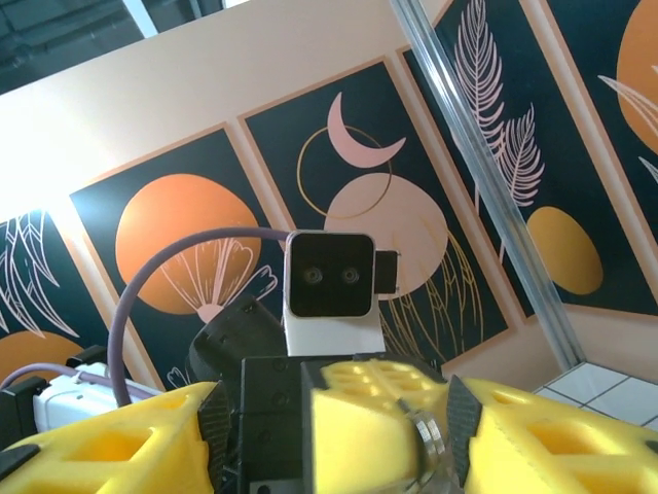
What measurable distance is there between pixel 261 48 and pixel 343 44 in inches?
6.44

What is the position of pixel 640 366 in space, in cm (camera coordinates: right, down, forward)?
(53.5, 19.9, 69.1)

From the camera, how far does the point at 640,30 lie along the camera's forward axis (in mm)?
459

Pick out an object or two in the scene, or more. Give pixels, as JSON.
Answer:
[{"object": "ring", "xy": [432, 445]}]

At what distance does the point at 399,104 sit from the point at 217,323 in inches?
27.30

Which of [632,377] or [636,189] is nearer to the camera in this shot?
[636,189]

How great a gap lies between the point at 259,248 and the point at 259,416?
61.1 cm

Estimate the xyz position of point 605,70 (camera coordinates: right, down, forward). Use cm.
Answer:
(35.5, -23.2, 51.7)

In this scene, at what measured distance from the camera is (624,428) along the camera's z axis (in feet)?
0.218

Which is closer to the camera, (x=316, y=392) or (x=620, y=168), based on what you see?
(x=316, y=392)

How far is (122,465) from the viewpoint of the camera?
0.192 feet

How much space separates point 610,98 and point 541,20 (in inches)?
5.88

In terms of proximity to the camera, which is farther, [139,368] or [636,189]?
[139,368]

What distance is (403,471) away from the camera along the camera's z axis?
0.109m

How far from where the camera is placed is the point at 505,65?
2.195ft

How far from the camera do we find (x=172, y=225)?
754mm

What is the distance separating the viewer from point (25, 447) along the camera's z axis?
0.064 meters

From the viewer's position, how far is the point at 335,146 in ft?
2.632
